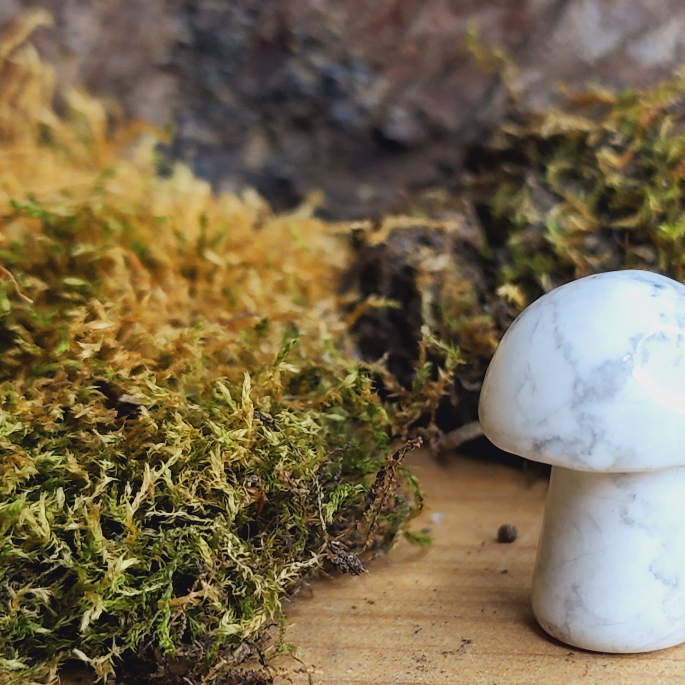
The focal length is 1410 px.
I want to know how far the carved stone mushroom at (x=623, y=448) is from the mushroom stem at (x=622, y=561).

0.6 inches.

